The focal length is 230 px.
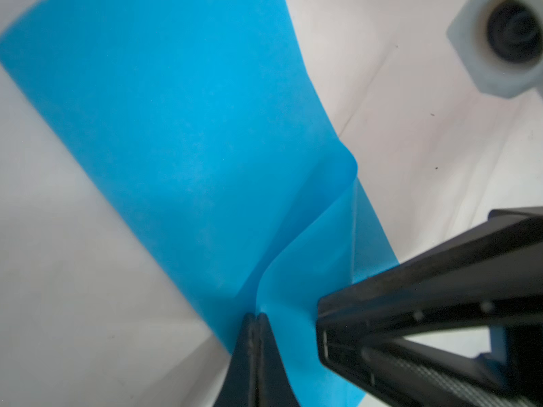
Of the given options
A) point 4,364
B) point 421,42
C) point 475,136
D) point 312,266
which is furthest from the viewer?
point 475,136

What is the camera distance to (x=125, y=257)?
0.076 meters

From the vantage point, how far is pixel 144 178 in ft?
0.254

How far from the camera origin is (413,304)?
0.070 meters

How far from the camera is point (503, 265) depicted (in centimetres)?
6.9

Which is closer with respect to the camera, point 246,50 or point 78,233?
point 78,233

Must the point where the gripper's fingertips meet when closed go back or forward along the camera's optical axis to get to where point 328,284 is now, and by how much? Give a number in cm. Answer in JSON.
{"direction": "forward", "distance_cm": 1.9}

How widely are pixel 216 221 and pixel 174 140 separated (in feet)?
0.106

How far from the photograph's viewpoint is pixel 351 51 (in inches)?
4.64

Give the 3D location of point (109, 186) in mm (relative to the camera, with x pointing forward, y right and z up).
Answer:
(73, -55, 5)

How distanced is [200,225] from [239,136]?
0.037 metres

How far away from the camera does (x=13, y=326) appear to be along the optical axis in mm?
63

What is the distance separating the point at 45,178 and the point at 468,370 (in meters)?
0.150

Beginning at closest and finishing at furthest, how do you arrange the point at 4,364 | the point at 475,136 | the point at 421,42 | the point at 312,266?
the point at 4,364, the point at 312,266, the point at 421,42, the point at 475,136

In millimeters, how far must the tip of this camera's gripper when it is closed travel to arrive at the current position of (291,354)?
26

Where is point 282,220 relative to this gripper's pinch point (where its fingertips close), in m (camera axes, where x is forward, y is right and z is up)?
(0.008, 0.012, 0.041)

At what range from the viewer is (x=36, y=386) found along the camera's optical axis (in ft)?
0.218

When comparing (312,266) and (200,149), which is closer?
(200,149)

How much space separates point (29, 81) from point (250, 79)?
0.235 feet

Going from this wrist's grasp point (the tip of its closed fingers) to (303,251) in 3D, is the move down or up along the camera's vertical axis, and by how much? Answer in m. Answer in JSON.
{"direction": "up", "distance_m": 0.028}

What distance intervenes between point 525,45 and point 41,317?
16.3 cm

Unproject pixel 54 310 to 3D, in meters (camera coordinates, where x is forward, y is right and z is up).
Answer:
(0.067, -0.068, -0.031)

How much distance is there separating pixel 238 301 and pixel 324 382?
6.1cm

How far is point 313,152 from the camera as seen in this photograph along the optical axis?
0.108m

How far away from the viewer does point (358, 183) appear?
0.124m

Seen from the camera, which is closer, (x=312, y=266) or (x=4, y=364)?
(x=4, y=364)

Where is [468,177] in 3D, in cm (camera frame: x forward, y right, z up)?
(17.2, 13.8, 1.8)
